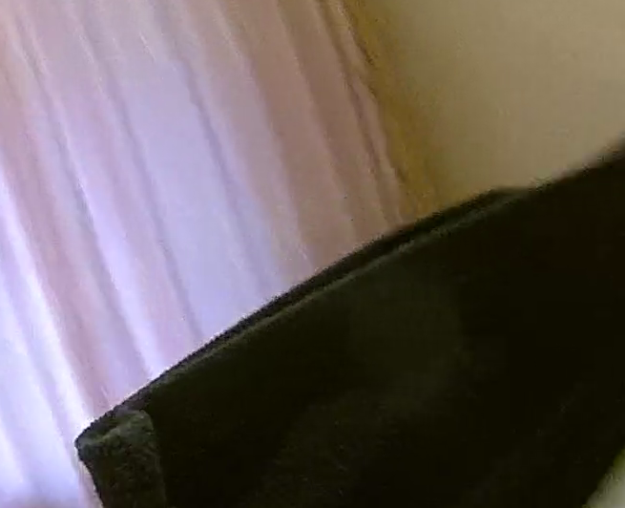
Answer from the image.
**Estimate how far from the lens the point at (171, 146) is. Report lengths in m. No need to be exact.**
2.1

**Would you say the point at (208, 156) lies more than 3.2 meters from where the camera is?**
no

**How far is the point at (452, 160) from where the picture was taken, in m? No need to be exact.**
2.7

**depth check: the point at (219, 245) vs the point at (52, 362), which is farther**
point at (219, 245)

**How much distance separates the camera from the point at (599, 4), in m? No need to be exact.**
2.1

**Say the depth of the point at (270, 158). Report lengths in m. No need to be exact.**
2.2

